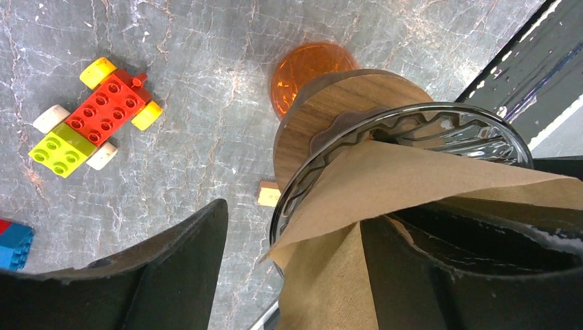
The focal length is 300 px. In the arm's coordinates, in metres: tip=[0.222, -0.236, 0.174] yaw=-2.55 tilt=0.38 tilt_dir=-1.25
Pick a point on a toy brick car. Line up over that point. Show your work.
Toy brick car: at (78, 130)
Spot straight below the gripper: (288, 179)
Error right in the image ≈ -0.171 m
Error up in the image ≈ -0.007 m, after correcting for the viewing angle (in raw pixels, the point is above the landing spot)
Image right, in the arm's axes = (cos(yaw), sin(yaw)) = (cos(-2.55), sin(-2.55)) = (-0.830, -0.558)
Image up, in the arm's axes = (-sin(yaw), cos(yaw)) = (0.558, -0.830)
Move = error right × image right + error up × image up = -0.171 × (-0.830, -0.558) + (-0.007) × (0.558, -0.830) = (0.138, 0.101) m
New position = tip + move = (0.222, -0.236) + (0.138, 0.101) = (0.360, -0.135) m
Length of the move = √(0.138² + 0.101²) = 0.171 m
Lined up before the move (within 0.02 m)? 0.171 ≥ 0.02, so no
